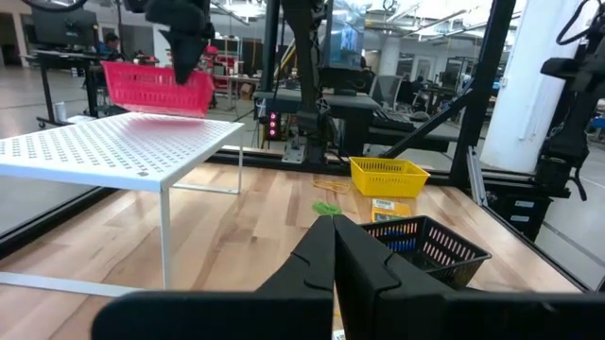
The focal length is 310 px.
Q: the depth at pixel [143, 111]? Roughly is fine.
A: ~53 centimetres
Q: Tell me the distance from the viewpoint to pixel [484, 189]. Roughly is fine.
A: ~69 centimetres
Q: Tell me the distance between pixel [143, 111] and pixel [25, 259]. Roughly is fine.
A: ~28 centimetres
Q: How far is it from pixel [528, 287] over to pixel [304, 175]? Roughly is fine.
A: ~48 centimetres
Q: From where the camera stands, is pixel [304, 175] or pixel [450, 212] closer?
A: pixel [450, 212]
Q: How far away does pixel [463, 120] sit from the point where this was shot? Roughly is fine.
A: ~72 centimetres
